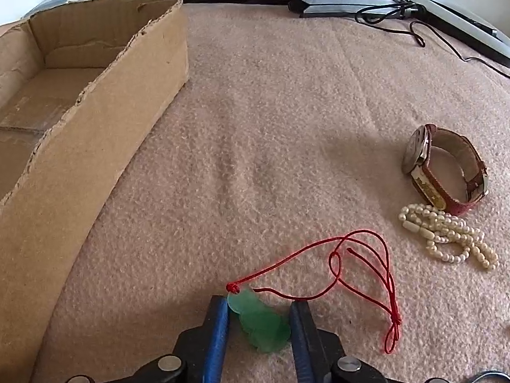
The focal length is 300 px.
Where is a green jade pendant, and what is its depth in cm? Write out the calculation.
Location: (262, 322)
Endpoints: (242, 329), (275, 309)
Apparent size = √((275 − 242)² + (329 − 309)²) = 39 px
Actual size ≈ 1.5 cm
Distance = focal length × actual size / apparent size = 300 × 1.5 / 39 = 11.5 cm
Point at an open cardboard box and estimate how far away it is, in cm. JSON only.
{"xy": [10, 194], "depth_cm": 6.8}
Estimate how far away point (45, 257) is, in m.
0.097
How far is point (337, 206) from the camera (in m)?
0.147
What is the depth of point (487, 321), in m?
0.120
